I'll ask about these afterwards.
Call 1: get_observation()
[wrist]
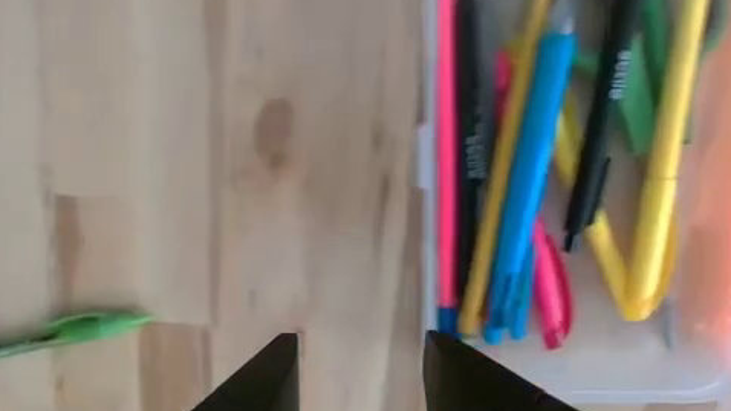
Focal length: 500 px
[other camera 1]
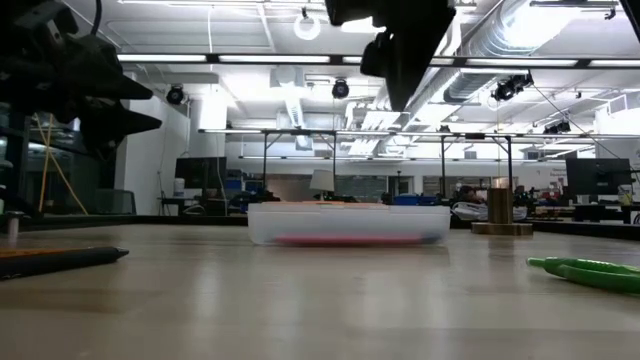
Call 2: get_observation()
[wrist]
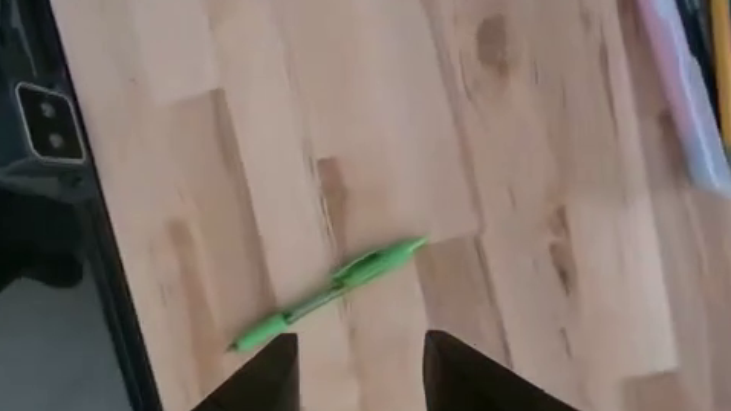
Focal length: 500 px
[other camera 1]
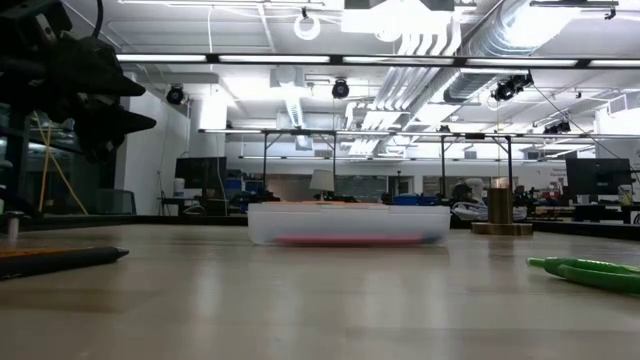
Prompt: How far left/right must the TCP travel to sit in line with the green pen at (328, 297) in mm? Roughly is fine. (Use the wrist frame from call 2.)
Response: 2 mm to the left.

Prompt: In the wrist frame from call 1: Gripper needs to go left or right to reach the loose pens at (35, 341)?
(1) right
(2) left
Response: 2

